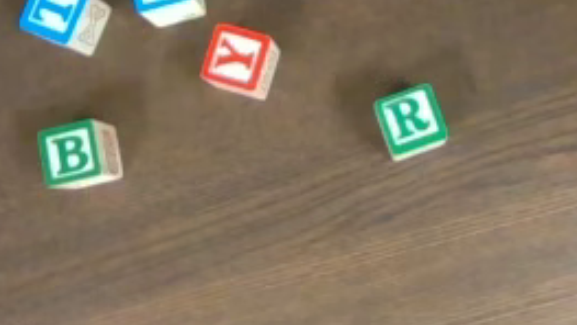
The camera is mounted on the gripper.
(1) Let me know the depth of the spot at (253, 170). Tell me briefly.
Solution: The camera sees the spot at (253, 170) at a depth of 395 mm.
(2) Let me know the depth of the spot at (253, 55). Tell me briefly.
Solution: The camera sees the spot at (253, 55) at a depth of 368 mm.
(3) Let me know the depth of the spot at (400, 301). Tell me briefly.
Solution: The camera sees the spot at (400, 301) at a depth of 376 mm.
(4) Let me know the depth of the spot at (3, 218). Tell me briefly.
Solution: The camera sees the spot at (3, 218) at a depth of 416 mm.
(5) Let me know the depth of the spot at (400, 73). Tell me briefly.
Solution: The camera sees the spot at (400, 73) at a depth of 385 mm.
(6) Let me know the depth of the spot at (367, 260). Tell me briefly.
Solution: The camera sees the spot at (367, 260) at a depth of 381 mm.
